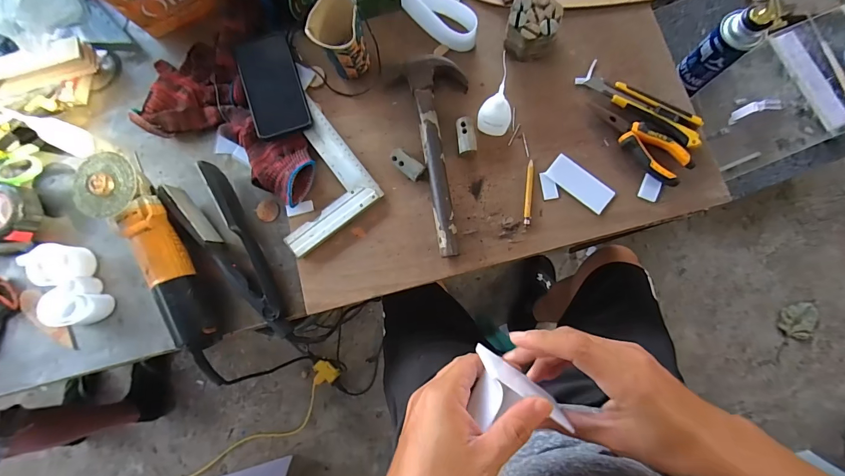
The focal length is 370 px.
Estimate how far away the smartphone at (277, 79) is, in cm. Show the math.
Opposite edges: (258, 37), (286, 133)
Actual span across the line of sight: about 14.8 cm
Apparent span = sqrt((286 - 258)^2 + (133 - 37)^2) = 100 px
Distance = focal length * actual span / apparent span = 370 * 14.8 / 100 = 54.8 cm
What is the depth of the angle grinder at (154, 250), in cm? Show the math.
Opposite edges: (86, 157), (216, 338)
Actual span across the line of sight: about 30.6 cm
Apparent span = sqrt((216 - 86)^2 + (338 - 157)^2) = 223 px
Distance = focal length * actual span / apparent span = 370 * 30.6 / 223 = 50.8 cm
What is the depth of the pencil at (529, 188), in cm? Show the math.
Opposite edges: (531, 159), (526, 226)
Actual span across the line of sight: about 9.4 cm
Apparent span = sqrt((531 - 526)^2 + (226 - 159)^2) = 67 px
Distance = focal length * actual span / apparent span = 370 * 9.4 / 67 = 51.9 cm
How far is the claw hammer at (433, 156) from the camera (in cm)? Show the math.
Opposite edges: (396, 64), (458, 254)
Actual span across the line of sight: about 28.2 cm
Apparent span = sqrt((458 - 396)^2 + (254 - 64)^2) = 200 px
Distance = focal length * actual span / apparent span = 370 * 28.2 / 200 = 52.2 cm
